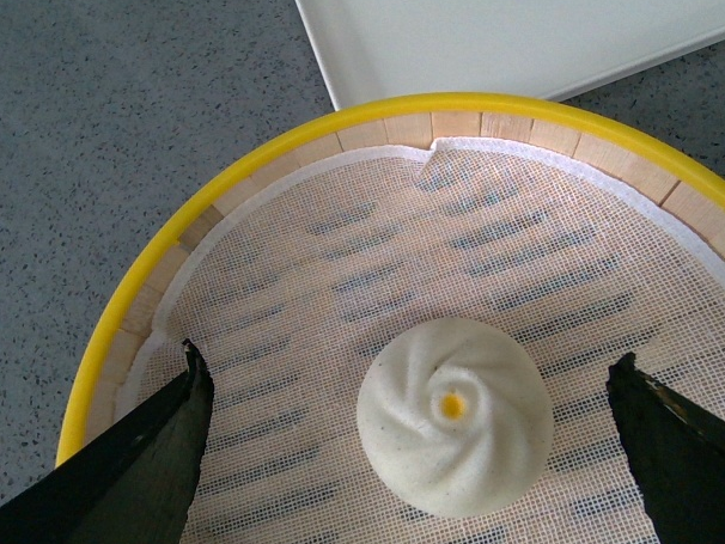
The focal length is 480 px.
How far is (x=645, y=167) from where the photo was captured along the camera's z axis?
0.493 ft

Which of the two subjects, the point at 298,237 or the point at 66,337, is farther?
the point at 66,337

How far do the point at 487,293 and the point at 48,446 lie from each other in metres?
0.207

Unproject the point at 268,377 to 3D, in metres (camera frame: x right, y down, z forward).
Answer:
(-0.035, 0.039, 0.177)

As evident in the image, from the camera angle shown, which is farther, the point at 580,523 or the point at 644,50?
the point at 644,50

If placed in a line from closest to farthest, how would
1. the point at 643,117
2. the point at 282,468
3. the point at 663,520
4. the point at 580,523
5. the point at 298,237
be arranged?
the point at 663,520 → the point at 580,523 → the point at 282,468 → the point at 298,237 → the point at 643,117

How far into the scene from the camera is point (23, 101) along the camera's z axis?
318mm

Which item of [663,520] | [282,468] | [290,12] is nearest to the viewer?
[663,520]

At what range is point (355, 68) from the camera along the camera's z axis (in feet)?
0.883

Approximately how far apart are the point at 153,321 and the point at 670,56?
25.4cm

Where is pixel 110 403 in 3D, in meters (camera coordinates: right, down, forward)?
(-0.083, 0.043, 0.156)

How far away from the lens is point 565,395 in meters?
0.157

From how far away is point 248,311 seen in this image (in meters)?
0.187

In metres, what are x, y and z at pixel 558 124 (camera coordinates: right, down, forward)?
(0.065, -0.049, 0.159)

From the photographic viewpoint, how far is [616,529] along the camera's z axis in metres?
0.139

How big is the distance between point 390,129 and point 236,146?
0.118 meters

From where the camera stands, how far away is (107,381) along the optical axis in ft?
0.510

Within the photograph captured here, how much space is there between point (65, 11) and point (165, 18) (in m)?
0.091

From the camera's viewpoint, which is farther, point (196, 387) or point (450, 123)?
point (450, 123)

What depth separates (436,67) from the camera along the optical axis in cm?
25.9

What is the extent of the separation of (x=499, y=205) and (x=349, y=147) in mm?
62

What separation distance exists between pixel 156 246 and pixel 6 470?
0.142 m

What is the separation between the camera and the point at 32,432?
219 mm
